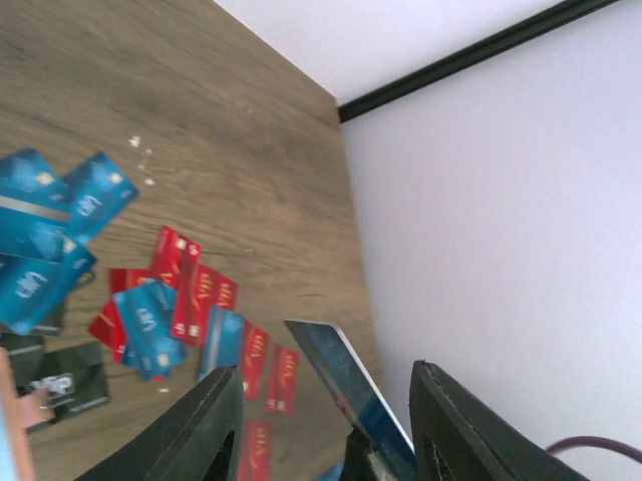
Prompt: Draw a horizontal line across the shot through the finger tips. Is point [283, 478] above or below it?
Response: below

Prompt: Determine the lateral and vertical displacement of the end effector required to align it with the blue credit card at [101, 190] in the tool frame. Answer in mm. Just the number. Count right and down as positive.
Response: (-212, 38)

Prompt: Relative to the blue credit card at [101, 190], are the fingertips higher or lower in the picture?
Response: lower

